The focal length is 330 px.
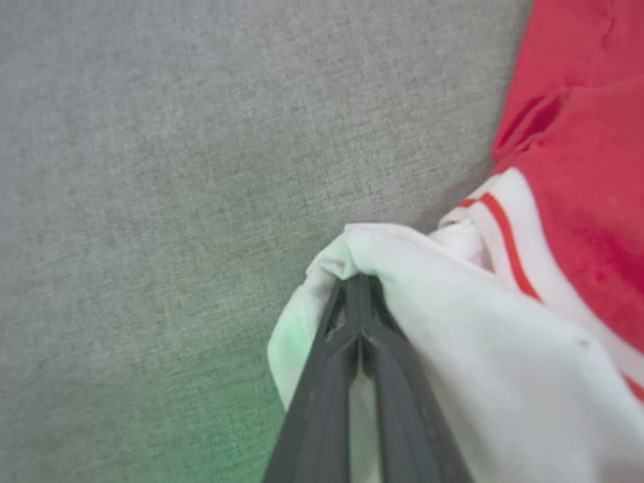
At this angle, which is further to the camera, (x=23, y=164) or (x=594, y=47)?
(x=23, y=164)

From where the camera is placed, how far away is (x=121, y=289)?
0.12 m

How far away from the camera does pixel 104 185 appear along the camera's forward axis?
12.7 cm

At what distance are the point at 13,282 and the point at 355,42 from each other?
0.501 feet

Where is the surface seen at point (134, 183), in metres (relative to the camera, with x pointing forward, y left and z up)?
(0.124, 0.066, 0.021)

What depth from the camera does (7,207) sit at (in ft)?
0.44

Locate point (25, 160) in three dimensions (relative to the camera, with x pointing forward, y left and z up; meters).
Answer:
(0.139, 0.118, 0.032)

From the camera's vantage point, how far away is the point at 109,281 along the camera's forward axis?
11.7cm

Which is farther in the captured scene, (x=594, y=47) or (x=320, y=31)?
(x=320, y=31)

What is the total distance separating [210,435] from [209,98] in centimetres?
11.5

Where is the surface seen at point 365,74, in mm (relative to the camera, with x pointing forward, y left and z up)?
(117, -16, 61)

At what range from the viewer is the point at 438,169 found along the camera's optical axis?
0.10 meters

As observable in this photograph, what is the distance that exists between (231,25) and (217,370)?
13.2 cm

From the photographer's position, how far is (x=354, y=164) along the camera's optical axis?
10.9cm

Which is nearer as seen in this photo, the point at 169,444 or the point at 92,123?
the point at 169,444

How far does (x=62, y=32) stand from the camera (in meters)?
0.15

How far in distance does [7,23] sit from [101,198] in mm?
120

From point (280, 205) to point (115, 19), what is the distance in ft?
0.41

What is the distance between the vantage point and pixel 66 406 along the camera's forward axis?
112mm

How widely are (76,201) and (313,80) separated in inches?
3.81

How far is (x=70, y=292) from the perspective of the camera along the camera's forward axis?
119mm
